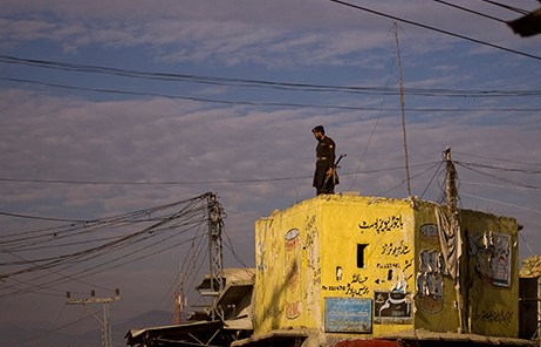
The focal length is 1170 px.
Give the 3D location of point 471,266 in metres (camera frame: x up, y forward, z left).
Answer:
(-2.35, 29.22, -5.06)

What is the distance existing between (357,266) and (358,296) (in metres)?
0.70

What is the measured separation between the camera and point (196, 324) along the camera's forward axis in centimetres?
3089

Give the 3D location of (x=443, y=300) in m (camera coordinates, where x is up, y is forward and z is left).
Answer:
(-3.10, 28.29, -4.21)

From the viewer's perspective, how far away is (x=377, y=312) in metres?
27.7

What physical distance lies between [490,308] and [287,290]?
5198mm

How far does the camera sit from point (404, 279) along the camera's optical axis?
27784 millimetres

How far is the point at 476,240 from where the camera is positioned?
2938cm

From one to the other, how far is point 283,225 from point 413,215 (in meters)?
3.71

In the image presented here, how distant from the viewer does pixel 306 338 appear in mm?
28188

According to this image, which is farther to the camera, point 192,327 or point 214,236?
point 214,236

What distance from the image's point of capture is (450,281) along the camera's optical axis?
28529mm

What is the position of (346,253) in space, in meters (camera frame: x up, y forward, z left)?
(-1.93, 27.99, -1.81)

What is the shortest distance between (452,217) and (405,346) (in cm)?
357

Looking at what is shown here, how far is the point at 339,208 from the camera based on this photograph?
2817 cm

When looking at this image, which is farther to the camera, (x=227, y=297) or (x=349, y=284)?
(x=227, y=297)

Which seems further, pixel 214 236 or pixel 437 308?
pixel 214 236

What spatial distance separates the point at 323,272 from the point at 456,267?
3.36 metres

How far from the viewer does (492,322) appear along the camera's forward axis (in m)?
29.6

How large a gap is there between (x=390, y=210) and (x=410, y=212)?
0.50 metres

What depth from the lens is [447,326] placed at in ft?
93.0
